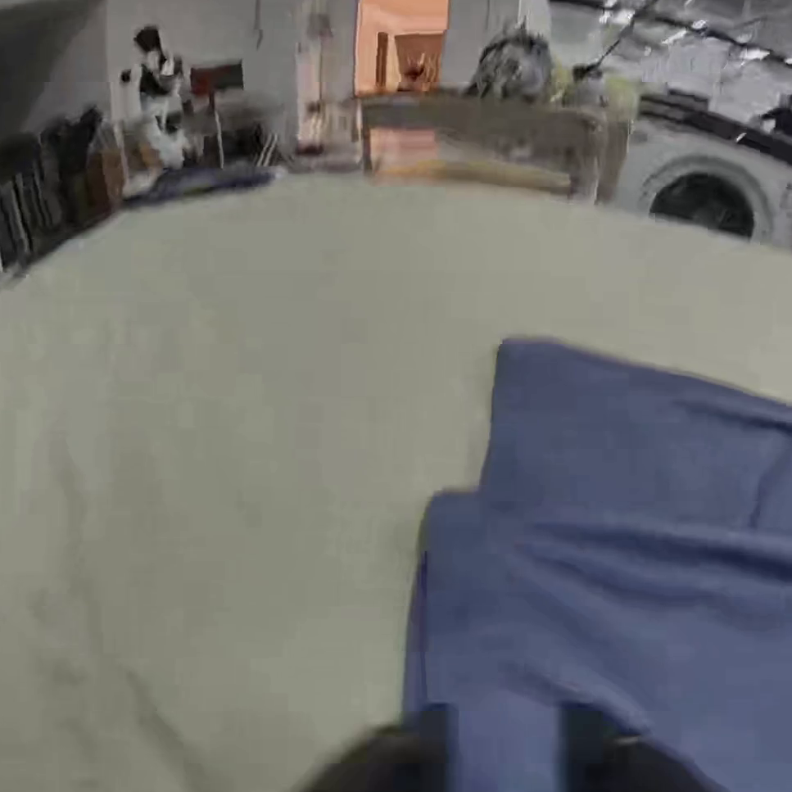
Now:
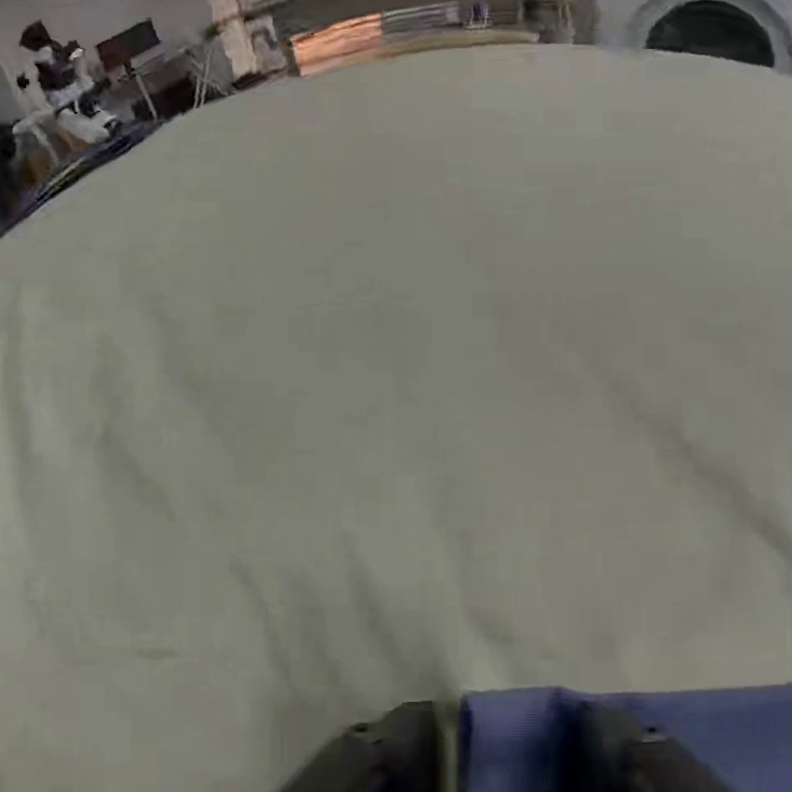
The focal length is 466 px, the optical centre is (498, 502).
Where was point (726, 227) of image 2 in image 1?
[661, 330]
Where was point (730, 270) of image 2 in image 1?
[657, 348]
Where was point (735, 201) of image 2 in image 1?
[672, 319]
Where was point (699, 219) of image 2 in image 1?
[648, 324]
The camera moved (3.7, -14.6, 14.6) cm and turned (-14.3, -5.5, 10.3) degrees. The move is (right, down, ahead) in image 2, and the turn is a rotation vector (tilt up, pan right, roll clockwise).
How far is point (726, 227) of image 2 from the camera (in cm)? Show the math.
In image 1: (661, 330)
Lens distortion: too large to triangulate
Depth by eye ~ 18.6 cm
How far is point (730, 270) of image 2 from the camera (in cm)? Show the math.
In image 1: (657, 348)
Lens distortion: too large to triangulate
Depth by eye ~ 17.1 cm
